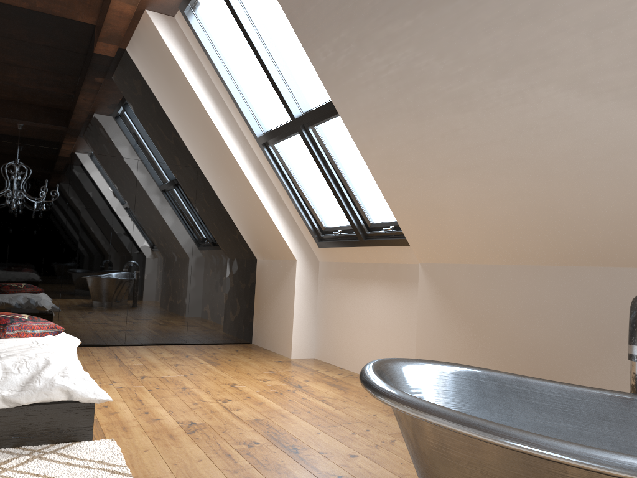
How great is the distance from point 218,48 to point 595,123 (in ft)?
11.8

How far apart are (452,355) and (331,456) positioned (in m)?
1.18

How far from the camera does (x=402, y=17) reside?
8.94ft

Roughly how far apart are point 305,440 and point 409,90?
1.96 m

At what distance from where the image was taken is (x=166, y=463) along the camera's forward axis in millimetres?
2502

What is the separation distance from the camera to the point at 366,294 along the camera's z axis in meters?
4.94

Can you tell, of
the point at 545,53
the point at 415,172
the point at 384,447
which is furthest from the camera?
the point at 415,172

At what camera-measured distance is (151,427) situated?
119 inches

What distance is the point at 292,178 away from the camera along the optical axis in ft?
17.4

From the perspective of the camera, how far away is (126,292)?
590 centimetres

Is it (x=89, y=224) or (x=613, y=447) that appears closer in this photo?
(x=613, y=447)

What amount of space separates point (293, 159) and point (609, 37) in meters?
3.31

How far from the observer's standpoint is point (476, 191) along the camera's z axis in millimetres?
3030

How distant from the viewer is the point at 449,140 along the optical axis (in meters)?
2.97

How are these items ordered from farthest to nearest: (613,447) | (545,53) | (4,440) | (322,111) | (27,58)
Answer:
1. (27,58)
2. (322,111)
3. (4,440)
4. (545,53)
5. (613,447)

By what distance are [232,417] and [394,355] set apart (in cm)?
165

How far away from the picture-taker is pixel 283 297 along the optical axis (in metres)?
5.87

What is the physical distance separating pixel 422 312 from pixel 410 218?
67 centimetres

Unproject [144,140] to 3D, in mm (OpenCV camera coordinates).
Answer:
(-1906, -1077, 6025)

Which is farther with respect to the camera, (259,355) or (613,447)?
(259,355)

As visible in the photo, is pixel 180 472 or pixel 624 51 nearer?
pixel 624 51

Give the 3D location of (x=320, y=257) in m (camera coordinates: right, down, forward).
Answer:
(0.02, 0.19, 5.68)

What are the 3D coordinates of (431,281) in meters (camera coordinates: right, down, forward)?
(0.77, 0.29, 3.76)
